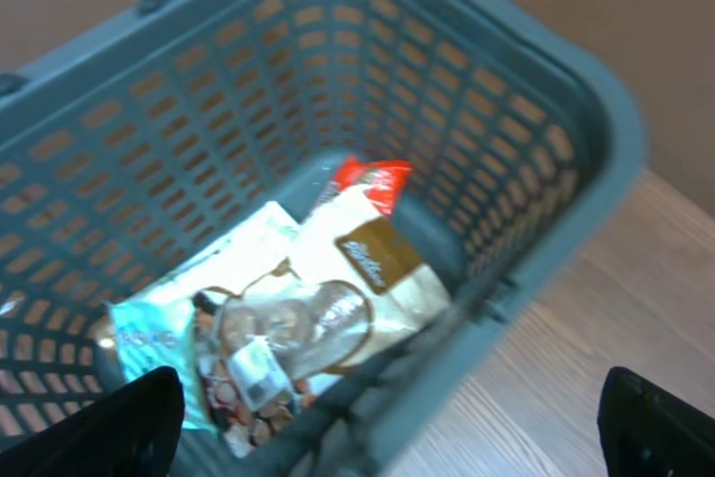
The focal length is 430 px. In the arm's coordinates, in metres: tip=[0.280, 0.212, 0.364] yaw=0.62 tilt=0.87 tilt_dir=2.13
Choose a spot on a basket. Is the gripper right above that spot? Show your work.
Basket: at (190, 118)
Going straight down, the gripper lands at: (355, 420)
Offset right in the picture ≈ -0.142 m
Offset up in the picture ≈ 0.216 m
Picture right, in the arm's axes = (cos(yaw), sin(yaw)) = (cos(0.62), sin(0.62)) = (0.814, 0.581)
Picture up, in the arm's axes = (-sin(yaw), cos(yaw)) = (-0.581, 0.814)
Move = offset right × picture right + offset up × picture up = -0.142 × (0.814, 0.581) + 0.216 × (-0.581, 0.814) = (-0.241, 0.093) m
Target = tip + move = (0.280, 0.212) + (-0.241, 0.093) = (0.039, 0.305) m
Distance to move = √((-0.241)² + 0.093²) = 0.258 m
Lined up (within 0.02 m)? 0.258 ≥ 0.02, so no
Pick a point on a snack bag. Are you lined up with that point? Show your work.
Snack bag: at (380, 178)
Going straight down, the gripper lands at: (355, 420)
Offset right in the picture ≈ 0.018 m
Offset up in the picture ≈ 0.238 m
Picture right, in the arm's axes = (cos(yaw), sin(yaw)) = (cos(0.62), sin(0.62)) = (0.814, 0.581)
Picture up, in the arm's axes = (-sin(yaw), cos(yaw)) = (-0.581, 0.814)
Move = offset right × picture right + offset up × picture up = 0.018 × (0.814, 0.581) + 0.238 × (-0.581, 0.814) = (-0.124, 0.204) m
Target = tip + move = (0.280, 0.212) + (-0.124, 0.204) = (0.156, 0.416) m
Distance to move = √((-0.124)² + 0.204²) = 0.239 m
Lined up (within 0.02 m)? 0.239 ≥ 0.02, so no
